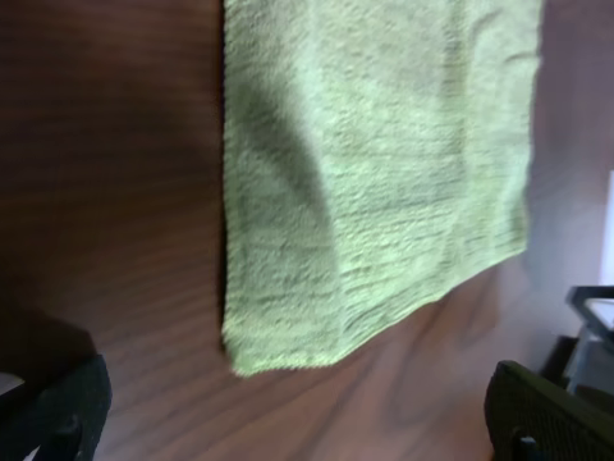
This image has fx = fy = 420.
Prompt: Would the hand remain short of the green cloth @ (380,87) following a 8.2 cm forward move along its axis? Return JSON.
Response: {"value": true}

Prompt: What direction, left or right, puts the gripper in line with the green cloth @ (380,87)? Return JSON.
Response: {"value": "right"}

